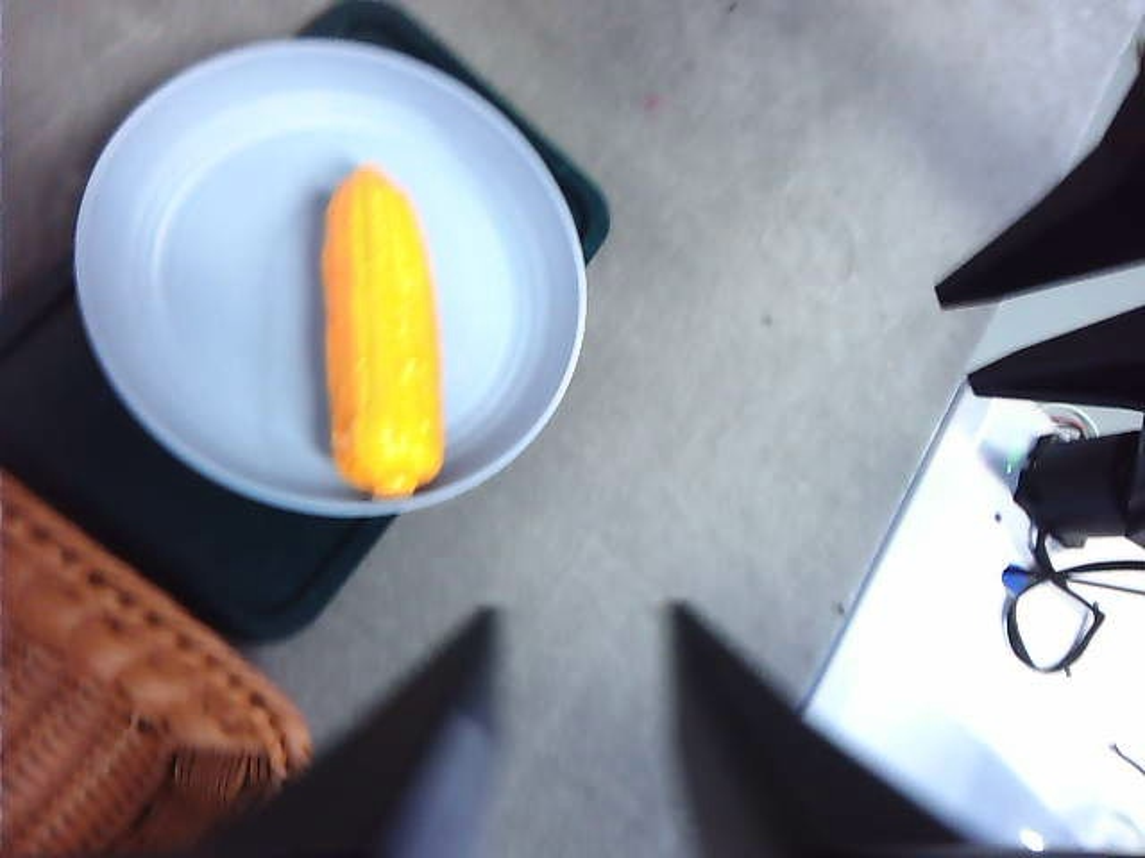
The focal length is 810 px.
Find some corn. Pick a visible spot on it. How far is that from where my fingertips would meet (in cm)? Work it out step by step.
Where the fingertips would meet: at (592, 625), depth: about 12.3 cm
Corn: at (381, 331), depth: about 32.6 cm
Forward = object depth - fingertip depth = 32.6 - 12.3 = 20.3 cm
Right of the fingertips: about -8.3 cm
Down from the fingertips: about -6.9 cm
Straight-line distance = sqrt(forward^2 + right^2 + down^2) = sqrt(20.3^2 + (-8.3)^2 + (-6.9)^2) = 23.0 cm
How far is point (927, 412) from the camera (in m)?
0.485
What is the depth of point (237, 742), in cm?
27.7
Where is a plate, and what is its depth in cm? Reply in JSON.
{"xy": [195, 251], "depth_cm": 34.1}
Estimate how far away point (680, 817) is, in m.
0.070
